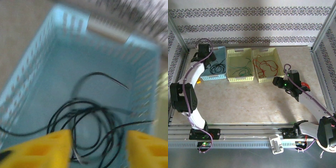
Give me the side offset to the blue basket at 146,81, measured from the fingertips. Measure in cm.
Right 8.8 centimeters.
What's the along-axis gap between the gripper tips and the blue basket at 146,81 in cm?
16.6 centimeters.
